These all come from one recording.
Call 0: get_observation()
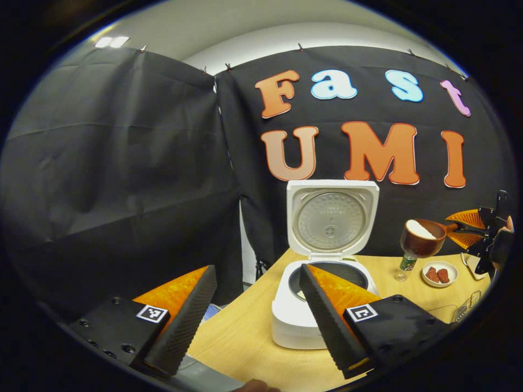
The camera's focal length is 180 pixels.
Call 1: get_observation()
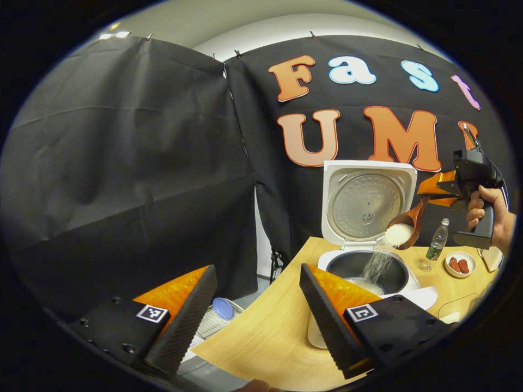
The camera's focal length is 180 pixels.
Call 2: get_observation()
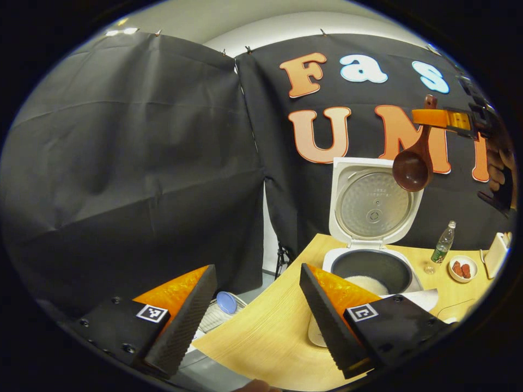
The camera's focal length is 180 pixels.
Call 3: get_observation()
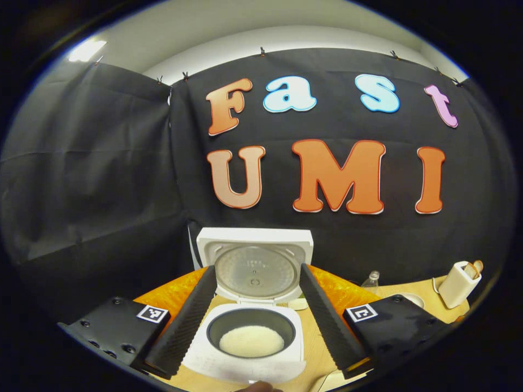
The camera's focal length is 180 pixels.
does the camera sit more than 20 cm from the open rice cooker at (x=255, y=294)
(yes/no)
Yes.
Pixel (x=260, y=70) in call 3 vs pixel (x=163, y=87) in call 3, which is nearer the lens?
Pixel (x=260, y=70) in call 3.
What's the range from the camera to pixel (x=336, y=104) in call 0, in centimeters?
69.0 cm.
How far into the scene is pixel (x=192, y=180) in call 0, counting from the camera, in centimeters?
82.3 cm.
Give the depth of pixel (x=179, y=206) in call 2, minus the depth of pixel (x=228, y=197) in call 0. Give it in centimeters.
-45.4 cm.
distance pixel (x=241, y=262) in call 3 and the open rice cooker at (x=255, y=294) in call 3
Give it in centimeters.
13.5 cm.
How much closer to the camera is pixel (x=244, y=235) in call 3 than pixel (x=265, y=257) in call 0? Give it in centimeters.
90.9 cm.
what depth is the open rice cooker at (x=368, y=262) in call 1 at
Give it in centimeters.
38.5 cm.
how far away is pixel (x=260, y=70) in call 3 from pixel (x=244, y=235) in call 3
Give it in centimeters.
91.4 cm.
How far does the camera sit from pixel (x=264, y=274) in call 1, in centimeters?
135.5 cm.
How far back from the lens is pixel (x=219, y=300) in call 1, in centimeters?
98.0 cm.
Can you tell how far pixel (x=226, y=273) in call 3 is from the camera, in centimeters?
37.6 cm.
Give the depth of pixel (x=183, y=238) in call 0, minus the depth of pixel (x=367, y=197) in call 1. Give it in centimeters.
37.5 cm.
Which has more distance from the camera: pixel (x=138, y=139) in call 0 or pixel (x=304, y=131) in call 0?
Pixel (x=304, y=131) in call 0.
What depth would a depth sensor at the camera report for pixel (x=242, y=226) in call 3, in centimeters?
84.0 cm.
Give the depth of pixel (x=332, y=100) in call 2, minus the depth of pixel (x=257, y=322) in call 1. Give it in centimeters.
35.0 cm.
